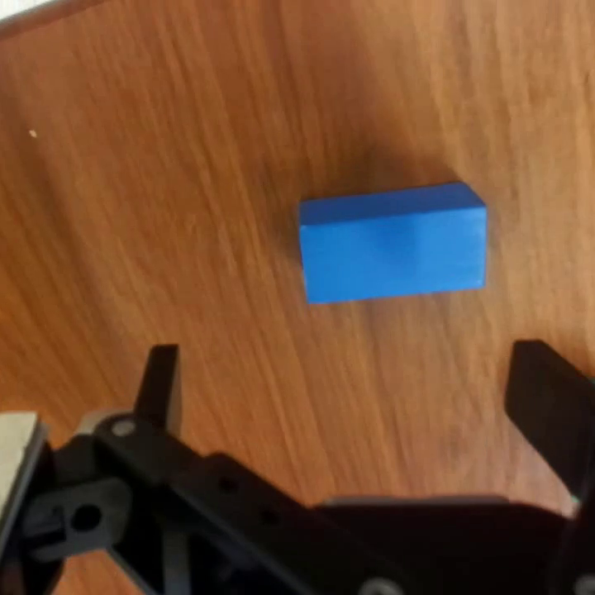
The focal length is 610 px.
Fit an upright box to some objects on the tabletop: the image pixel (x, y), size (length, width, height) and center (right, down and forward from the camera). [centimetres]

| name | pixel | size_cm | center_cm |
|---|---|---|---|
| blue rectangular block | [427, 240] | [5.8, 3.1, 3.1] | [3.1, -2.2, 21.4] |

